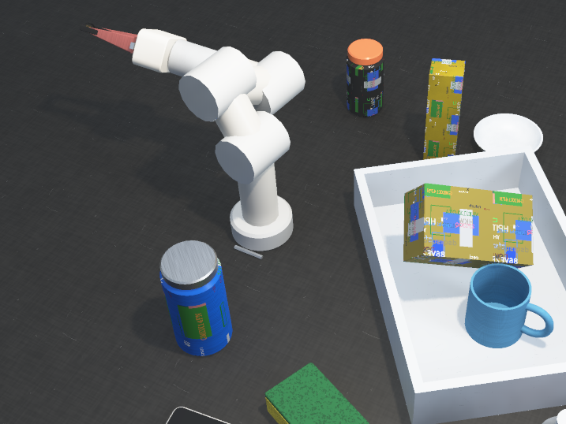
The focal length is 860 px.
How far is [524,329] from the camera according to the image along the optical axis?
1.097m

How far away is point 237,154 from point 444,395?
15.74 inches

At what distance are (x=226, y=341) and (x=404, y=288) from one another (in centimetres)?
25.5

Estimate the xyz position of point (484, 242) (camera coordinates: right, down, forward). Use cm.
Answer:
(25.3, 3.8, 108.8)

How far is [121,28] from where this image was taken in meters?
1.679

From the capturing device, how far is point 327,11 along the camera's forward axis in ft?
5.489

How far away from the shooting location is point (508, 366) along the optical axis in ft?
3.568

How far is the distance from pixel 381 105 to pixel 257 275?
0.401 metres

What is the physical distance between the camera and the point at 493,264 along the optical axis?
110.0 centimetres

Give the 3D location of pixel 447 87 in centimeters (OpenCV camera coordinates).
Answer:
(23.6, -17.9, 123.9)

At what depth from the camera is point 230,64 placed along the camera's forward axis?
1104 millimetres

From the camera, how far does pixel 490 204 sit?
1101 millimetres

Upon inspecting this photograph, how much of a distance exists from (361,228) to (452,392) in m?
0.332

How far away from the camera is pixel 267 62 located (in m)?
1.187

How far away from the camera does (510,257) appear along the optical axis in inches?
43.08

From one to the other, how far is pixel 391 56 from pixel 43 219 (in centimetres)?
67.8

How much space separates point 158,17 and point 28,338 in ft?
2.537

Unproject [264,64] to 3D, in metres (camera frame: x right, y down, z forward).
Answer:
(-0.025, -0.203, 1.185)
